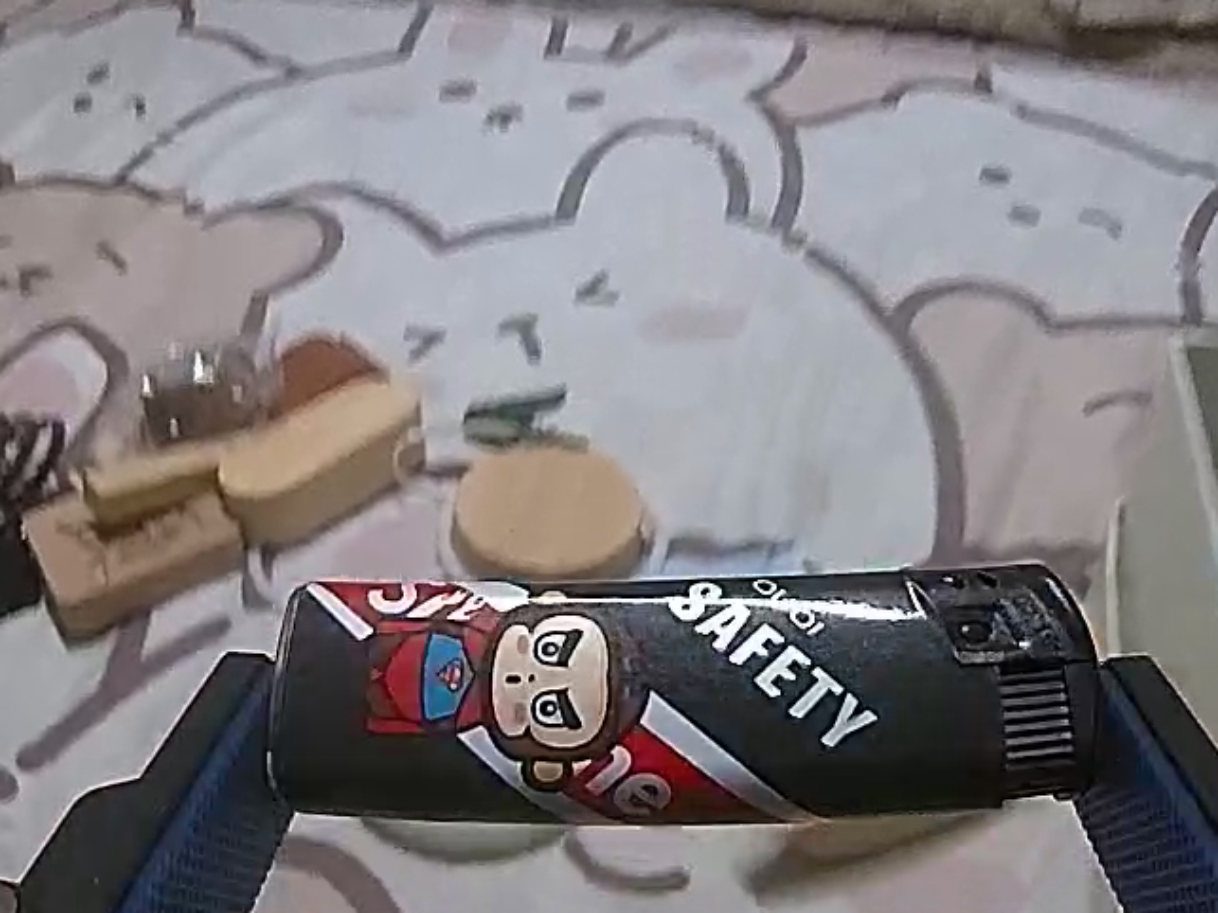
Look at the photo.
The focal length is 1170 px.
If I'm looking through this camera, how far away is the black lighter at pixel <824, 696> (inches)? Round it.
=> Looks like 4 inches.
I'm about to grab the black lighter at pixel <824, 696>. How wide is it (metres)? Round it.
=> About 0.02 metres.
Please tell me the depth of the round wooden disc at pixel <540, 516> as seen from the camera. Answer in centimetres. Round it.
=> Roughly 40 centimetres.
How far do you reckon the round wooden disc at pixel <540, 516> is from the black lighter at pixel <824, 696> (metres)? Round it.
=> I get 0.30 metres.
